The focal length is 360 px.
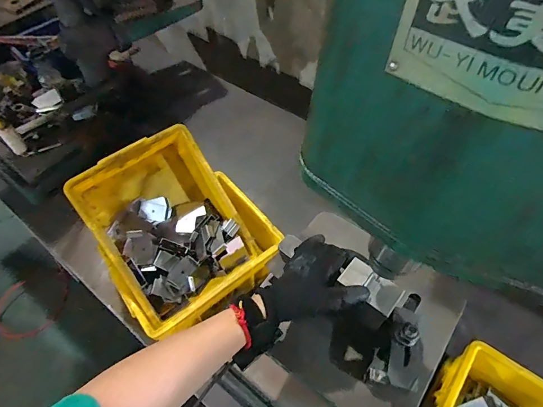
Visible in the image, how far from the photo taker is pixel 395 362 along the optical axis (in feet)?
1.455

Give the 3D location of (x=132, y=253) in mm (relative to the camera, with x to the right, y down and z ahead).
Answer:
(-291, 105, 725)

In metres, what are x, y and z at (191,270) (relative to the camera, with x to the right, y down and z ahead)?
(-0.174, 0.144, 0.753)

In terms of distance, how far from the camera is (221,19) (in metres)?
1.542

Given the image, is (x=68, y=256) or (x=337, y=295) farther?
(x=68, y=256)

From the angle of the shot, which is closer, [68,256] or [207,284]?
[207,284]

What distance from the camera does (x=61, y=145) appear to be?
973 millimetres

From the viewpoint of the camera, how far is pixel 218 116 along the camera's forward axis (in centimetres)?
129.0

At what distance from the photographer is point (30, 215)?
915mm

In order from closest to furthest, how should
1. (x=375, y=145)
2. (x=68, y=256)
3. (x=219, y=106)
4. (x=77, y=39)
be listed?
(x=375, y=145)
(x=68, y=256)
(x=77, y=39)
(x=219, y=106)

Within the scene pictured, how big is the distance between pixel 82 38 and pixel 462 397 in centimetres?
130.3

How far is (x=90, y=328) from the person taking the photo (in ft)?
5.092

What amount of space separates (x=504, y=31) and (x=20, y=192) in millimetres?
1115

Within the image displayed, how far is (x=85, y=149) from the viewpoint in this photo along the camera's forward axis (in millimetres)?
1032

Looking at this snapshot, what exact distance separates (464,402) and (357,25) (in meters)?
0.765

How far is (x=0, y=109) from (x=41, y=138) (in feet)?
0.492

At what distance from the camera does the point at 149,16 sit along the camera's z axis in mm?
973

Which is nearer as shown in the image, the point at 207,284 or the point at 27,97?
the point at 207,284

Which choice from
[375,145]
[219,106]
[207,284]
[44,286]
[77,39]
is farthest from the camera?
[44,286]

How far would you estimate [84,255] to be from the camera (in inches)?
34.44

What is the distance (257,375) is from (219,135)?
0.914 m

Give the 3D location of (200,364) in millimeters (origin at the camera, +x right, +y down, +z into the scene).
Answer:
(-77, 172, 376)

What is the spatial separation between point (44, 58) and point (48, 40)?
0.054 meters
